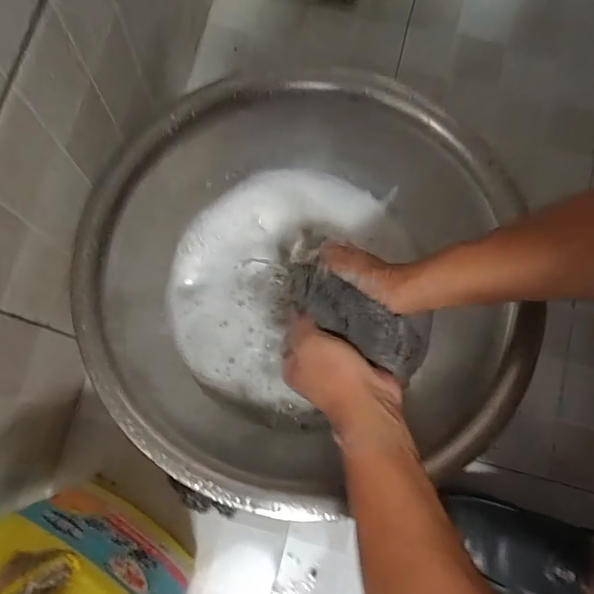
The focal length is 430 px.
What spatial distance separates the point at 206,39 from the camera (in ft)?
2.11

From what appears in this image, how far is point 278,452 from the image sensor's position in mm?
469

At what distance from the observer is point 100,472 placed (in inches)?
19.36

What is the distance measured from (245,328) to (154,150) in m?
0.23

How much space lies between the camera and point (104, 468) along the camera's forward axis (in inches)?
19.48

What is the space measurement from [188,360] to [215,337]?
0.05m

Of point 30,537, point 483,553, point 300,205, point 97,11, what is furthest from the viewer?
point 300,205

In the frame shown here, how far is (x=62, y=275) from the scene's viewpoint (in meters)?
0.41

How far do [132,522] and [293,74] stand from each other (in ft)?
1.72

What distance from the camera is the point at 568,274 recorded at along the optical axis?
0.33 meters

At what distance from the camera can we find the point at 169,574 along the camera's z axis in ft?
1.26

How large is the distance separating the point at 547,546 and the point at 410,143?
47.7 centimetres

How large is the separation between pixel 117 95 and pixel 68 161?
108 millimetres

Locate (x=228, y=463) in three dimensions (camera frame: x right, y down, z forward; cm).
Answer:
(-6.8, 16.5, 40.5)

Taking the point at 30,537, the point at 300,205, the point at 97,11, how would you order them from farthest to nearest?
1. the point at 300,205
2. the point at 97,11
3. the point at 30,537

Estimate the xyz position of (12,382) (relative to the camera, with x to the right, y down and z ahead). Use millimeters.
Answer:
(-267, 79, 369)

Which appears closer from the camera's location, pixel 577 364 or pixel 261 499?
pixel 261 499

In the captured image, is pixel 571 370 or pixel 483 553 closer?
pixel 483 553

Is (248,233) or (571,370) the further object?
(571,370)

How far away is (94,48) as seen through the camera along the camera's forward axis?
0.39 meters

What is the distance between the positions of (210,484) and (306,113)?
43.1 cm

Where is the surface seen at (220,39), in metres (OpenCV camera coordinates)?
(-0.118, -0.381, 0.656)

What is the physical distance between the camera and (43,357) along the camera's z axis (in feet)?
1.36
